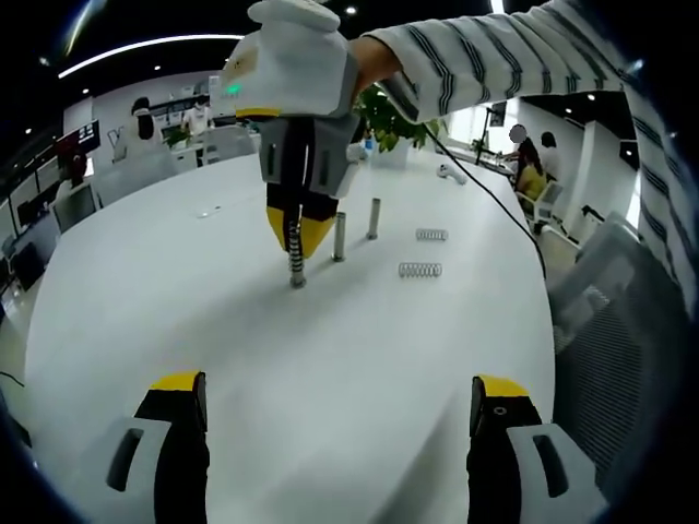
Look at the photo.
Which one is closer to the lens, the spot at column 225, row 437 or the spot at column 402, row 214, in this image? The spot at column 225, row 437.
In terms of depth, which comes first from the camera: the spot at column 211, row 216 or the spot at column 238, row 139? The spot at column 211, row 216.
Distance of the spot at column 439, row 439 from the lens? 11.7 cm.
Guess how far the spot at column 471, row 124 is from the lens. 387.0 cm.
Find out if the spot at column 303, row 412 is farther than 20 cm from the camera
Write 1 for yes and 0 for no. 0
